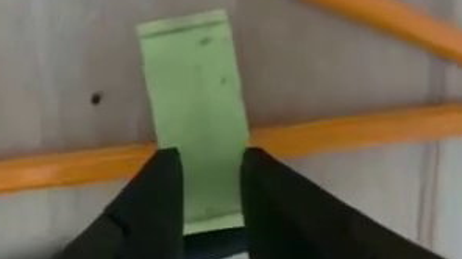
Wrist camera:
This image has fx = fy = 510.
For a two-finger grasp, how wide is the small green paper slip, in centimetres? No need to be exact.
2

Actual length of the small green paper slip, please. Report lengths in centimetres. No need to be exact.
5

